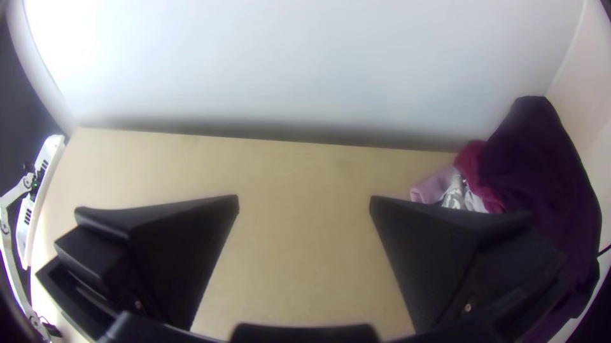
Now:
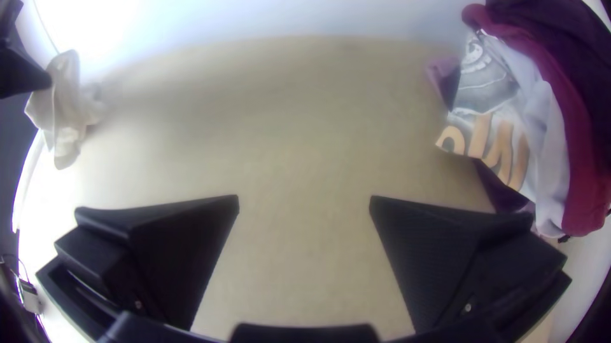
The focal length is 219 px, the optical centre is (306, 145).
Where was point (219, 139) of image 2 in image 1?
[234, 261]
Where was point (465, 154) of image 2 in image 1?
hidden
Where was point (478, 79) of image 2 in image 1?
hidden
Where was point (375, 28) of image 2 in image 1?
[371, 118]
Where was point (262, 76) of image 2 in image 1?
[264, 198]
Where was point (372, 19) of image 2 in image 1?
[369, 110]
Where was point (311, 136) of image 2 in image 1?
[306, 267]
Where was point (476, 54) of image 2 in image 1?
hidden
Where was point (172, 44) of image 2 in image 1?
[170, 109]
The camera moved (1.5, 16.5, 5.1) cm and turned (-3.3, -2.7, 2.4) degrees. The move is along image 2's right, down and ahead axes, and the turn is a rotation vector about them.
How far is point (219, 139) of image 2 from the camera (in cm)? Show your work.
Same point in image 1: (234, 261)
Lens distortion: too large to triangulate
Depth: about 23.9 cm
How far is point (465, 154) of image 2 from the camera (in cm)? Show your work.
Same point in image 1: hidden, so can't triangulate
Depth: about 17.3 cm
